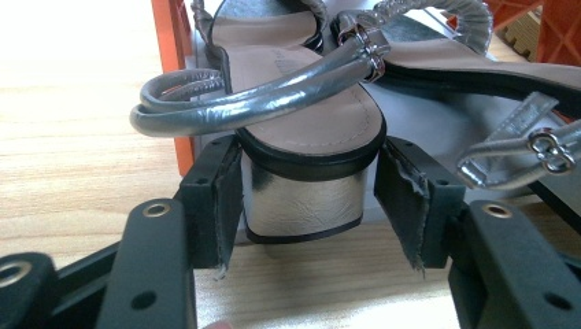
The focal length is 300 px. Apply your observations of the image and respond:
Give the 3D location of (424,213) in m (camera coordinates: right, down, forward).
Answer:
(0.034, 0.012, 0.076)

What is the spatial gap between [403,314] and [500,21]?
0.229m

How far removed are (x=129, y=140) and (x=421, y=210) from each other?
0.157 meters

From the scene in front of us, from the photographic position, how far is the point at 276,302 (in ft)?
0.391

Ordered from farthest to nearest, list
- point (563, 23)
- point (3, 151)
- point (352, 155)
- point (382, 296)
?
point (563, 23), point (3, 151), point (382, 296), point (352, 155)

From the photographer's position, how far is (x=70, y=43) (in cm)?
22.5

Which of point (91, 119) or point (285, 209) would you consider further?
point (91, 119)

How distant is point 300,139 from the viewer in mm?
85

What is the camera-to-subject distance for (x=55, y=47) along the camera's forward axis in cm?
22.0

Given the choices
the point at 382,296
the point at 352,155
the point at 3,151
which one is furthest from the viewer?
the point at 3,151

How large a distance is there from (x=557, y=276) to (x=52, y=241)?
6.63 inches

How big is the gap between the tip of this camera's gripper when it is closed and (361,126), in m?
0.026

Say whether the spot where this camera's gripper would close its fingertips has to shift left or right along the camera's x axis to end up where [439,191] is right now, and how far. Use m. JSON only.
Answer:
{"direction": "right", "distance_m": 0.032}

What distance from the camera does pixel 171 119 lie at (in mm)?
84

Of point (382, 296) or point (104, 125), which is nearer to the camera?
point (382, 296)

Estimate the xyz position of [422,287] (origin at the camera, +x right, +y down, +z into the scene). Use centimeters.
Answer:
(5.7, 5.3, 12.7)

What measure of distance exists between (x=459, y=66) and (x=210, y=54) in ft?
0.503

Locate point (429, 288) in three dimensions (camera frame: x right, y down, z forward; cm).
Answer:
(6.0, 5.3, 12.7)

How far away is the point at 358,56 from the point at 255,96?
0.035 metres

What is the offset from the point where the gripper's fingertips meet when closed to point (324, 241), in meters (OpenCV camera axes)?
(0.011, 0.040, 0.030)

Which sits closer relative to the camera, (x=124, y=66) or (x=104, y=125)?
(x=104, y=125)

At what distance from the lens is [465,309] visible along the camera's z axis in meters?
0.066

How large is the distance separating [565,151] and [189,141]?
13.0 centimetres

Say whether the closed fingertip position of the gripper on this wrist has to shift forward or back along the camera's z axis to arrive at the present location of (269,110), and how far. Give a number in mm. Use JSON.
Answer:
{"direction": "back", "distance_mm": 22}

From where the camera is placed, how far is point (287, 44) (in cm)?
19.9

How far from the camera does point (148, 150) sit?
0.539 feet

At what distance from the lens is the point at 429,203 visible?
74 millimetres
